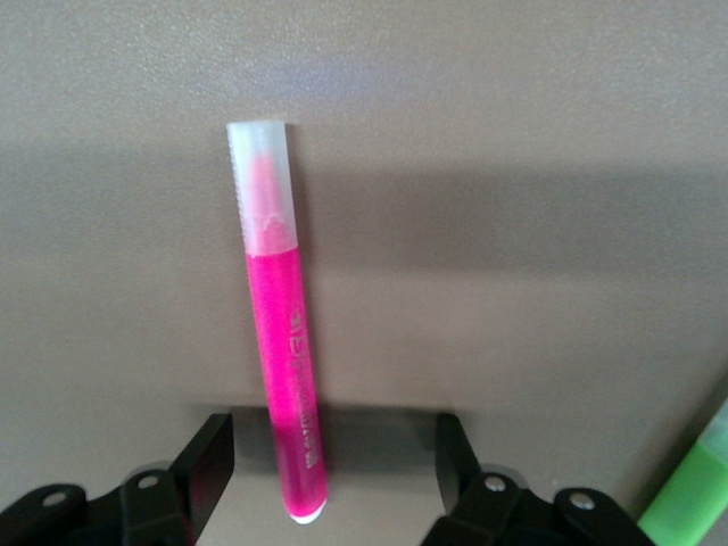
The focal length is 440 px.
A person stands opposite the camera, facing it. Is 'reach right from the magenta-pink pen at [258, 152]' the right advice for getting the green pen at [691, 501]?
no
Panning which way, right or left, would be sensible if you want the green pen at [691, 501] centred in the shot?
right
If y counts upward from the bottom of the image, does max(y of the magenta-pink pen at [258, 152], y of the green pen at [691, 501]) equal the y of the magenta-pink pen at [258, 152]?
yes
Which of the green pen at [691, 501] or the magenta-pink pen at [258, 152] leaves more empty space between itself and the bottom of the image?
the magenta-pink pen
